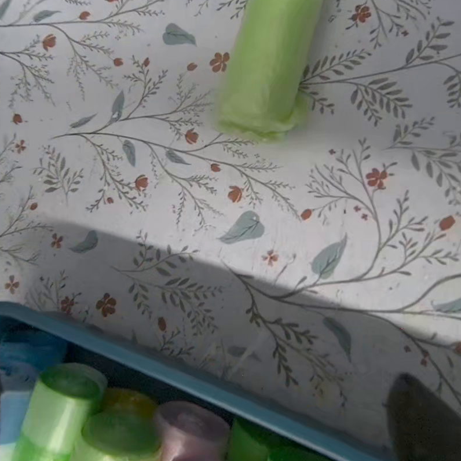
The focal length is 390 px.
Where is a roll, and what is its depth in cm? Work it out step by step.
Position in the image: (278, 26)
Edge pixels: (244, 16), (315, 30)
Size in pixels = √((315 − 244)² + (30 − 16)²) = 72 px
True size ≈ 4.9 cm
Distance = focal length × true size ÷ size in pixels = 390 × 4.9 ÷ 72 = 26.5 cm
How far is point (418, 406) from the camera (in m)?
0.08
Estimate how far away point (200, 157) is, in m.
0.30
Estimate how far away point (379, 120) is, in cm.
26.9
